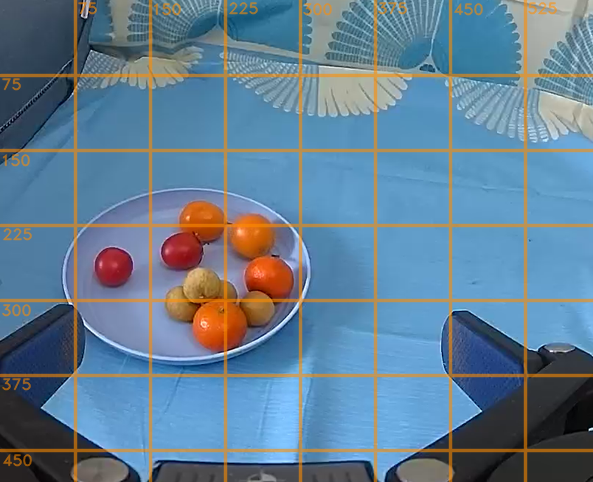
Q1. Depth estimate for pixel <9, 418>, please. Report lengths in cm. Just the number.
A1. 6.8

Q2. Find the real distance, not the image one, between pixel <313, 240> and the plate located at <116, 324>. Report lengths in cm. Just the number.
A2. 18.7

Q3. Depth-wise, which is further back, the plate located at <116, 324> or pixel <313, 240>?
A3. pixel <313, 240>

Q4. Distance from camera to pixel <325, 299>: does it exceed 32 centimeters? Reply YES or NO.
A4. YES

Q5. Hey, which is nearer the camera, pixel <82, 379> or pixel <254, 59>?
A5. pixel <82, 379>

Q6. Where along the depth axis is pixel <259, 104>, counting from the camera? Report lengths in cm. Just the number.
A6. 66.2

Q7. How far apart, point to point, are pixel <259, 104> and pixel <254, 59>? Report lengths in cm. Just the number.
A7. 9.9

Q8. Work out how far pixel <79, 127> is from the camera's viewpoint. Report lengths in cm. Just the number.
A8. 59.6

